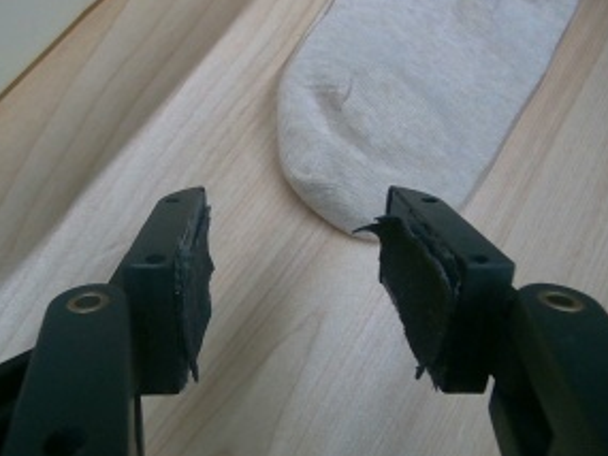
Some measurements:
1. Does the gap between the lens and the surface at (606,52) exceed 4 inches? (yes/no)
yes
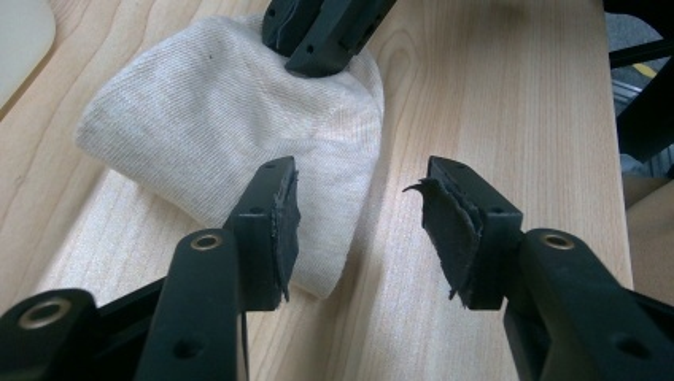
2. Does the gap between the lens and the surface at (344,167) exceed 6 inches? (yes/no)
no
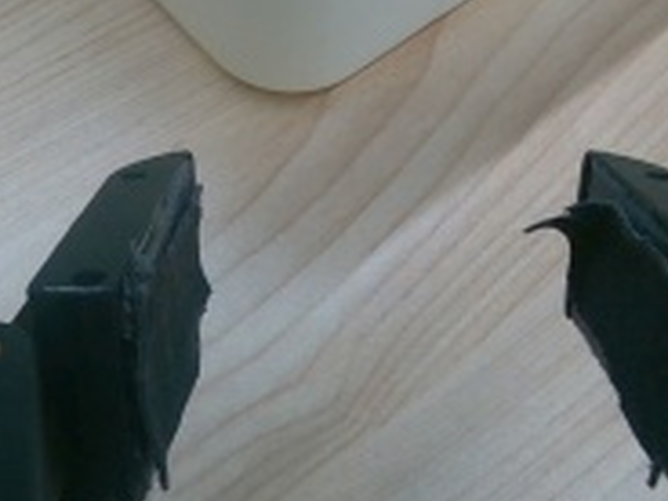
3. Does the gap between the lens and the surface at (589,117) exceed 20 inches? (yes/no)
no
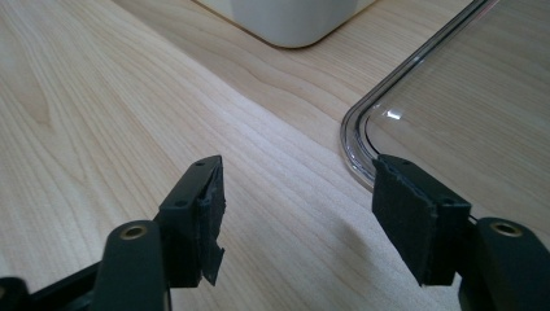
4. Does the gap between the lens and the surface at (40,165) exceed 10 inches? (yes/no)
no
